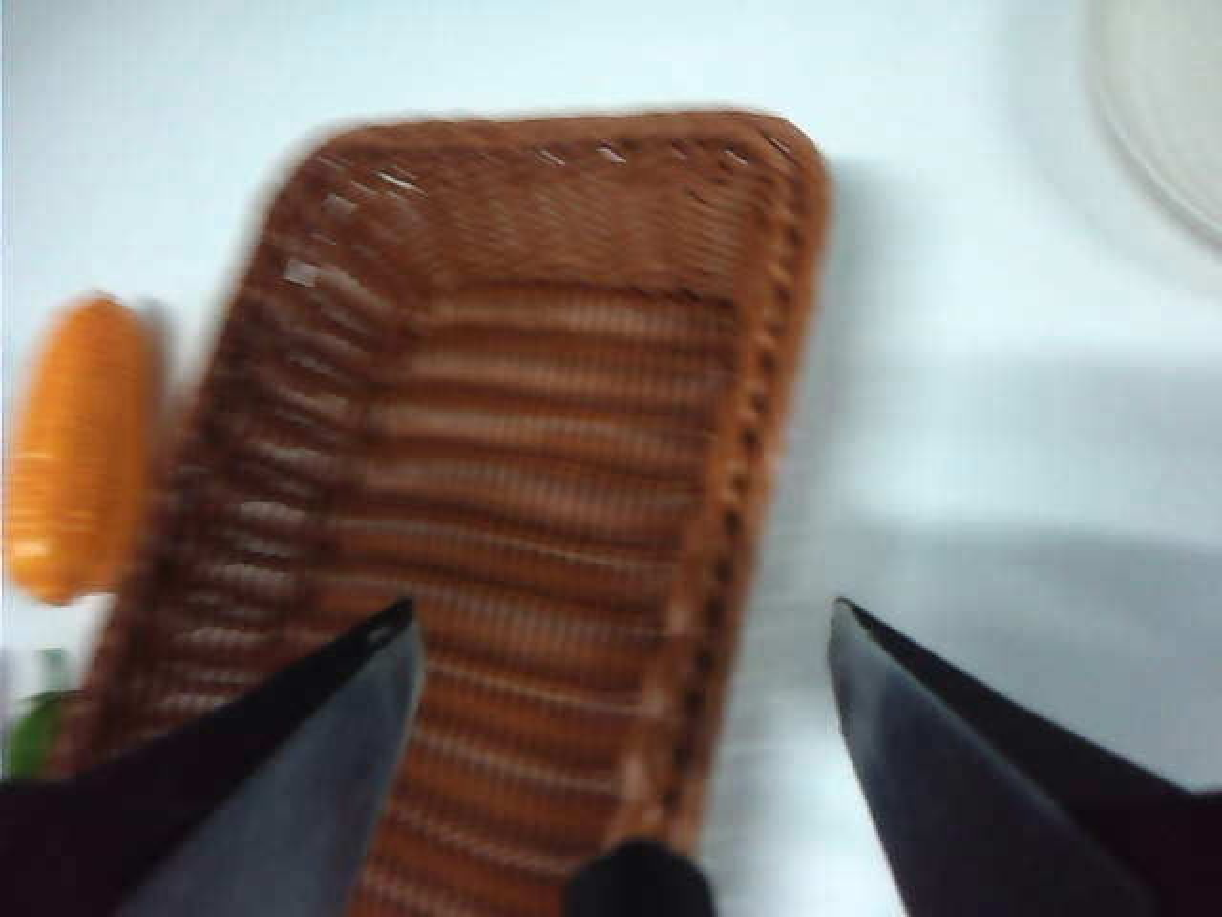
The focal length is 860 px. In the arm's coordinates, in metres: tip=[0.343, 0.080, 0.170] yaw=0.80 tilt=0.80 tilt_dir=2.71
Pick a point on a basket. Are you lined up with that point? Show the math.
Basket: pixel (537, 440)
Where the gripper would land if lowered vertically: (785, 731)
Gap right in the picture ~ -0.080 m
Gap up in the picture ~ 0.098 m
Picture right, in the arm's axes = (cos(yaw), sin(yaw)) = (cos(0.80), sin(0.80)) = (0.697, 0.717)
Picture up, in the arm's axes = (-sin(yaw), cos(yaw)) = (-0.717, 0.697)
Move = gap right * picture right + gap up * picture up = -0.080 * (0.697, 0.717) + 0.098 * (-0.717, 0.697) = (-0.126, 0.011) m
Goal = tip + move = (0.343, 0.080) + (-0.126, 0.011) = (0.217, 0.091) m
Length of the move = sqrt((-0.126)**2 + 0.011**2) = 0.126 m
Lined up (within 0.02 m)? 0.126 >= 0.02, so no
